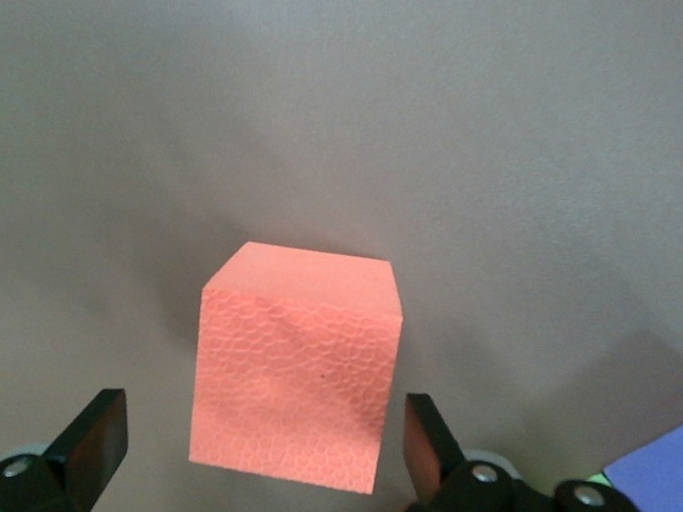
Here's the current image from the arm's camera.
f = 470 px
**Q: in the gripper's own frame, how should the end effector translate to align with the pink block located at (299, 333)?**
right: 0.011m, up: 0.038m

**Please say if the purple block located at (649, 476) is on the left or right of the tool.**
right

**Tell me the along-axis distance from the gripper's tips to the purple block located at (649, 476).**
about 0.020m

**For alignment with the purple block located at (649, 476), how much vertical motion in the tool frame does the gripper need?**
down: 0.034m

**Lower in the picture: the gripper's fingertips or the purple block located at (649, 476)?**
the purple block located at (649, 476)

